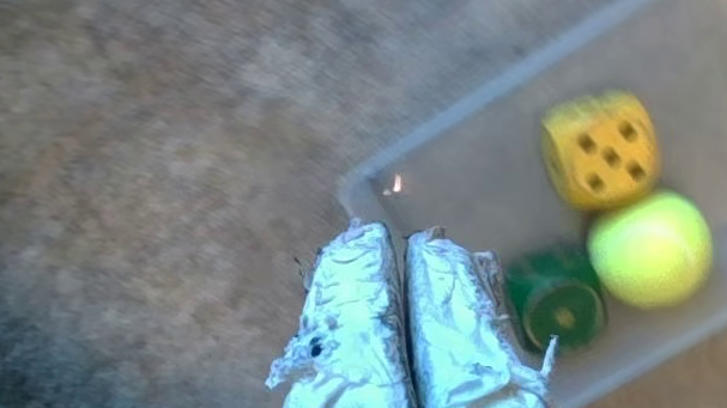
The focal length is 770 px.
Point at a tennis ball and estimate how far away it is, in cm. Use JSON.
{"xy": [650, 238], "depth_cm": 41.6}
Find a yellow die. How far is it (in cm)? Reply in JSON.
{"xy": [598, 131], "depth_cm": 40.2}
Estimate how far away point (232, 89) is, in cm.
45.0
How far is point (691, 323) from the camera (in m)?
0.427
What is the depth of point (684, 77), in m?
0.444
